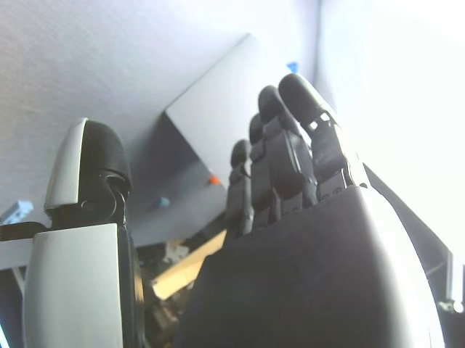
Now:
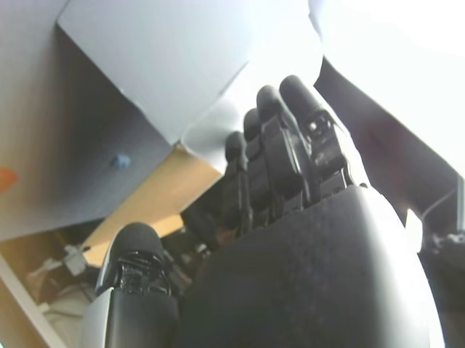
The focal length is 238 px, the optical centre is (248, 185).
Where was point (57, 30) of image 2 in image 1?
[163, 116]
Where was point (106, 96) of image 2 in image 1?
[174, 156]
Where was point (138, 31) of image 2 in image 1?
[229, 132]
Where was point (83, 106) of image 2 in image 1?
[156, 162]
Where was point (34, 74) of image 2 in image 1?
[136, 141]
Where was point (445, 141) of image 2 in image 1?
[439, 218]
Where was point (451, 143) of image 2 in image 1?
[444, 221]
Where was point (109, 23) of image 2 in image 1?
[207, 121]
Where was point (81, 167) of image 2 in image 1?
[134, 205]
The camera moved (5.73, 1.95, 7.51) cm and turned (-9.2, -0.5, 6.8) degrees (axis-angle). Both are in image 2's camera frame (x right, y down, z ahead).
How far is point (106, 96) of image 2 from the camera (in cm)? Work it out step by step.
Match in image 1: (174, 156)
Lens distortion: small
With the camera's turn undone = (174, 156) rotated by (9.2, 0.5, -6.8) degrees = (169, 126)
Disparity in x = 169 − 106 = 63 px
Pixels from centre = 169 − 248 = -79 px
Depth = (focal length × move right − pixels from centre × move ahead) ÷ disparity = (238 × 5.73 − (-79) × 7.51) ÷ 63 = (1363.74 − (-593.29)) ÷ 63 = 1957.03 ÷ 63 = 31.1 cm
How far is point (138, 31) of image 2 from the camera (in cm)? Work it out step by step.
Match in image 1: (229, 132)
Lens distortion: small
With the camera's turn undone = (229, 132) rotated by (9.2, 0.5, -6.8) degrees = (221, 93)
Disparity in x = 221 − 138 = 83 px
Pixels from centre = 221 − 248 = -27 px
Depth = (focal length × move right − pixels from centre × move ahead) ÷ disparity = (238 × 5.73 − (-27) × 7.51) ÷ 83 = (1363.74 − (-202.77)) ÷ 83 = 1566.51 ÷ 83 = 18.9 cm
